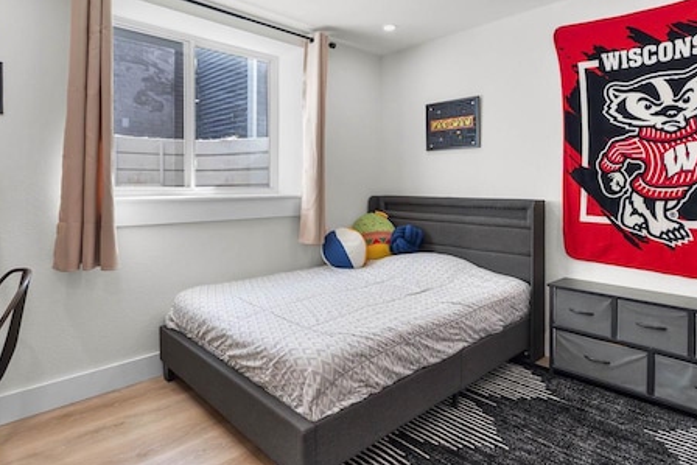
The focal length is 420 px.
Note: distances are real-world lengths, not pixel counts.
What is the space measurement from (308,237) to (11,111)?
202cm

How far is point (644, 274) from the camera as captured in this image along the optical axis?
2.71 meters

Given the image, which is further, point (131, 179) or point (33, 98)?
point (131, 179)

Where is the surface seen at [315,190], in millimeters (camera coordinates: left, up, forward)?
(271, 342, 3319)

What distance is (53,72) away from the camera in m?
2.22

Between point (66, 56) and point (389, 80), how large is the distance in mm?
2677

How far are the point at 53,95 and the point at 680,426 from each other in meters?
3.72

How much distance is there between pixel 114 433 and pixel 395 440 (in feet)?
4.60

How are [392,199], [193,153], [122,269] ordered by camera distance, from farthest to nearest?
[392,199] → [193,153] → [122,269]

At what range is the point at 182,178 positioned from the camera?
3.06 meters

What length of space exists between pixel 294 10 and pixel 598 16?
2.04 meters

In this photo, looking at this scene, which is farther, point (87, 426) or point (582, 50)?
point (582, 50)

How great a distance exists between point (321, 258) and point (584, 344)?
203cm

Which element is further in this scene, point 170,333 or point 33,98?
point 170,333

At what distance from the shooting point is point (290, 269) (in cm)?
350

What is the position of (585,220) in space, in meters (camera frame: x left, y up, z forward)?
(-1.57, 0.09, 2.88)

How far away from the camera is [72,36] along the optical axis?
83.6 inches

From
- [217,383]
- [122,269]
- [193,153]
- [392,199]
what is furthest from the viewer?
[392,199]

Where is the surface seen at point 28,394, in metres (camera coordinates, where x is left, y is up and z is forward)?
(1.71, -0.86, 2.26)

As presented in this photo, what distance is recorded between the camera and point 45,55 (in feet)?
7.18

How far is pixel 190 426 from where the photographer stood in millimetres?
2216

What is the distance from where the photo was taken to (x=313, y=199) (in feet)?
10.9

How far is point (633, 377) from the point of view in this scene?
249cm
